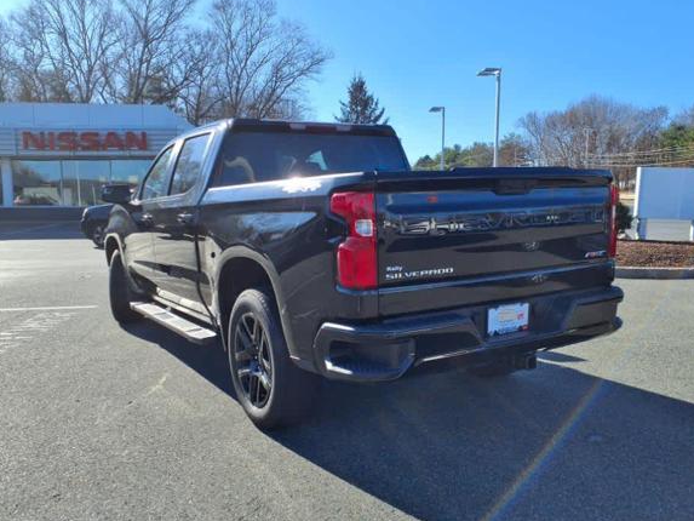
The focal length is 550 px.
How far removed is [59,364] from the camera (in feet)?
16.6

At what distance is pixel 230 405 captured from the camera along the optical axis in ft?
13.4

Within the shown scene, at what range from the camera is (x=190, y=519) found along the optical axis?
267cm

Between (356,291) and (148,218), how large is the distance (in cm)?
323

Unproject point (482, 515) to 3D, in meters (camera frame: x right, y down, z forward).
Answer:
(0.65, 1.22, 2.65)

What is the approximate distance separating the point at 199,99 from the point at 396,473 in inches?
2000

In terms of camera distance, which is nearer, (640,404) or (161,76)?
(640,404)

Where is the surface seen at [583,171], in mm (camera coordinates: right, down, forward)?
(1515, -571, 3486)

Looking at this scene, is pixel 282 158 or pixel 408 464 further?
pixel 282 158

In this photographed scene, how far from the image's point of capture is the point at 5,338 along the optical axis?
597cm

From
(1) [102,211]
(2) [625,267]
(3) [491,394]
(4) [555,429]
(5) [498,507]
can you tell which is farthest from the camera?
(1) [102,211]

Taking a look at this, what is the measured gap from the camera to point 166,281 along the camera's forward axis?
507 centimetres

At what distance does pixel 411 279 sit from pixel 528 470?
1.28 metres

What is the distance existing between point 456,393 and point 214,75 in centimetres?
4802

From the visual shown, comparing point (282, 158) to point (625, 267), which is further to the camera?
point (625, 267)

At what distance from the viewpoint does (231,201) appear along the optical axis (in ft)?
11.9

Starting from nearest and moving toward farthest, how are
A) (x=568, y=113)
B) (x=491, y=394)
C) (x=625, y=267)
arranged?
(x=491, y=394) < (x=625, y=267) < (x=568, y=113)

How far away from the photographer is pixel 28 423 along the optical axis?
3.78m

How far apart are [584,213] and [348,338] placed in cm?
185

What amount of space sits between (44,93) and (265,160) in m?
54.2

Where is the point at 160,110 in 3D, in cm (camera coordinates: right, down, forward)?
(-859, -690, 2549)

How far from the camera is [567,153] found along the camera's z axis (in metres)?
48.8

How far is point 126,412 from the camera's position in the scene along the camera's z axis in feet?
12.9
